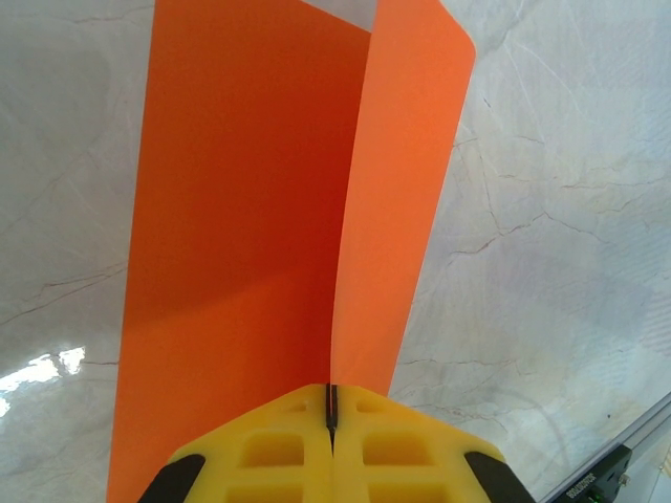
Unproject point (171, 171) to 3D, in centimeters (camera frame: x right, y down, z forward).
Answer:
(-3.9, -2.0, 10.0)

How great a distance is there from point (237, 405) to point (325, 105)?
9.7cm

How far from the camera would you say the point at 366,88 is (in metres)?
0.12

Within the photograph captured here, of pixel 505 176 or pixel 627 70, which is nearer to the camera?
pixel 505 176

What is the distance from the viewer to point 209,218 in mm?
109

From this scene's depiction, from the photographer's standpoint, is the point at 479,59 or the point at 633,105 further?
the point at 633,105

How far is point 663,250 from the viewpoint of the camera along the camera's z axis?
12.67 inches

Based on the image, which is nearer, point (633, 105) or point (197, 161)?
point (197, 161)

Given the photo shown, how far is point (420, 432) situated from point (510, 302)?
0.16 metres

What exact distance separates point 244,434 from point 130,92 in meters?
0.08

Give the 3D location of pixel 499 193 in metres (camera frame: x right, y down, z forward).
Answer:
(0.074, -0.026, 0.178)

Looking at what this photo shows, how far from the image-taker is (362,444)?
0.07m

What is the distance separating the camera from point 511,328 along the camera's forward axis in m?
0.22

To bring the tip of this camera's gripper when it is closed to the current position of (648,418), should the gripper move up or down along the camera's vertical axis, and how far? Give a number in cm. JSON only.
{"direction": "down", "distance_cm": 15.1}

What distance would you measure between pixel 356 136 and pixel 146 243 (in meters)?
0.07

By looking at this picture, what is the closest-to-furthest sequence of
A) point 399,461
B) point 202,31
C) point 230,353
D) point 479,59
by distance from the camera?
point 399,461 < point 202,31 < point 230,353 < point 479,59

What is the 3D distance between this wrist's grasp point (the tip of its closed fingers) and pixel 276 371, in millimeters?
49

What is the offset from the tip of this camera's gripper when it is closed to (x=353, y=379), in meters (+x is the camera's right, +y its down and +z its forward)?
(0.009, 0.014, 0.067)

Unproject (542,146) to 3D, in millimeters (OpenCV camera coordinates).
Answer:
(97, -49, 186)

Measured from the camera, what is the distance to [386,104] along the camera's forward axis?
0.428 feet

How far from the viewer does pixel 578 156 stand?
0.678ft

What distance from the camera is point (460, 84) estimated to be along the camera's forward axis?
0.15 meters

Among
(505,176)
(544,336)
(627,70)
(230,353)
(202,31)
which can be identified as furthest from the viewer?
(544,336)

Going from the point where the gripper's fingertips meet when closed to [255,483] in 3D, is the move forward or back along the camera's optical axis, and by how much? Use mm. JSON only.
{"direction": "back", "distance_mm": 36}

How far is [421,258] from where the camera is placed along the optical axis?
16.2 centimetres

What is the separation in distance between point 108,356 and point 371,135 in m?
0.10

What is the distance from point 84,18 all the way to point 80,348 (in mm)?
75
